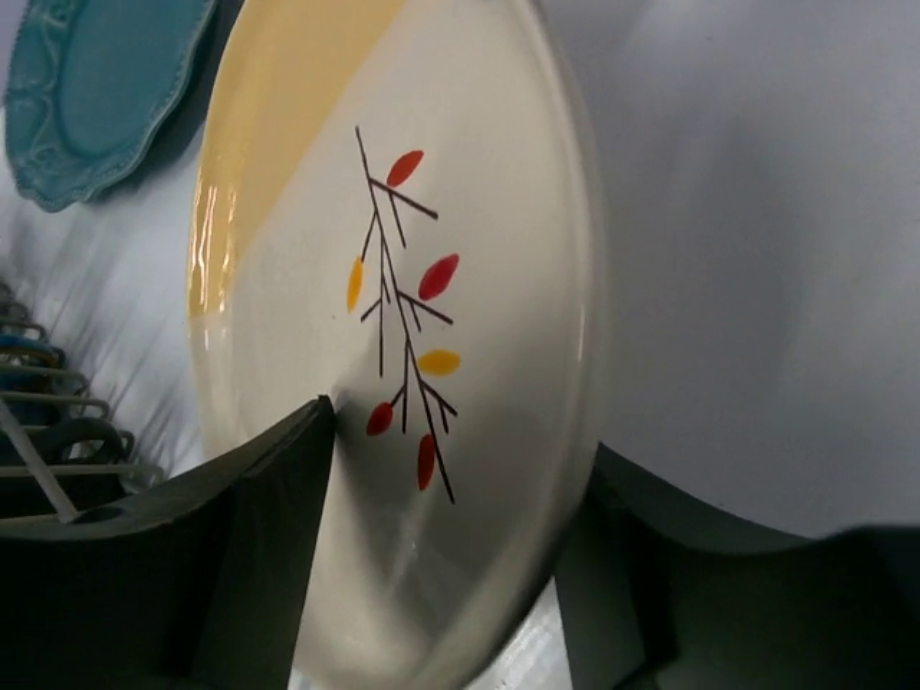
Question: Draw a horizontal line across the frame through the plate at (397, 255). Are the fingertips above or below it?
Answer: In the frame, the fingertips are below the plate at (397, 255).

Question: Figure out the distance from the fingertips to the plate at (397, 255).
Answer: Around 45 millimetres, I'd say.

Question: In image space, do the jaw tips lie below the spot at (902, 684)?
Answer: No.

